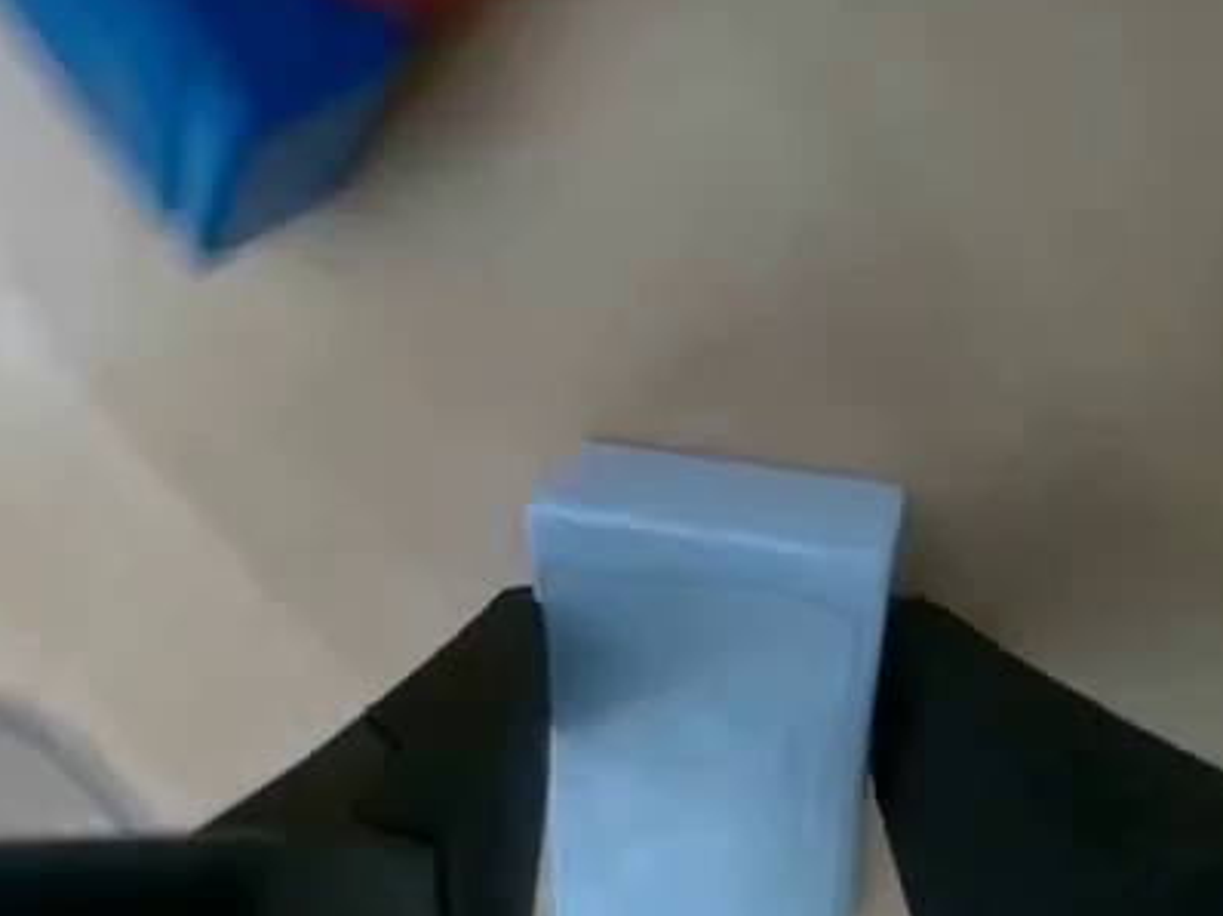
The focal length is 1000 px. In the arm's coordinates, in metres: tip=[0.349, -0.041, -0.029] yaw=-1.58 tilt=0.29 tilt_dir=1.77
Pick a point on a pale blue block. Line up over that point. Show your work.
Pale blue block: at (714, 696)
Where the gripper would land: (722, 628)
Gap right in the image ≈ 0.002 m
Gap up in the image ≈ 0.005 m (measured parallel to the ground, though from here the point appears below the landing spot)
Image right, in the arm's axes = (cos(yaw), sin(yaw)) = (cos(-1.58), sin(-1.58)) = (-0.009, -1.000)
Image up, in the arm's axes = (-sin(yaw), cos(yaw)) = (1.000, -0.009)
Move = gap right × image right + gap up × image up = 0.002 × (-0.009, -1.000) + 0.005 × (1.000, -0.009) = (0.005, -0.002) m
Goal = tip + move = (0.349, -0.041) + (0.005, -0.002) = (0.354, -0.043) m
Length of the move = √(0.005² + (-0.002)²) = 0.005 m
Lined up before the move (within 0.02 m)? 0.005 < 0.02, so yes
